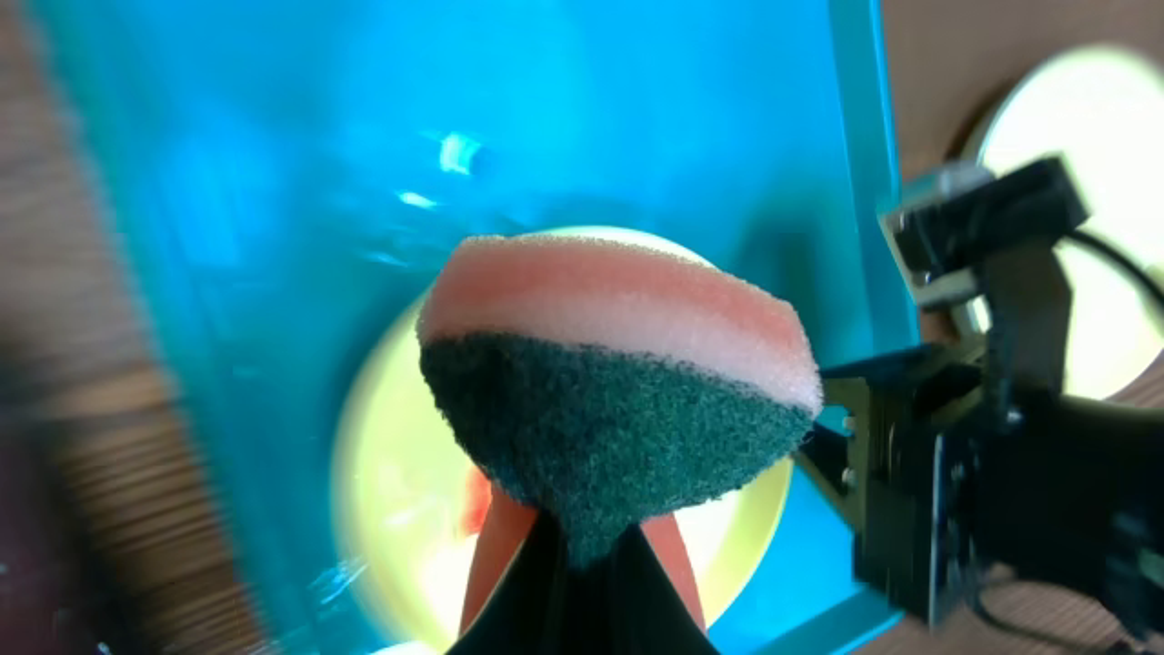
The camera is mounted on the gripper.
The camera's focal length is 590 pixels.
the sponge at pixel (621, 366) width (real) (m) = 0.047
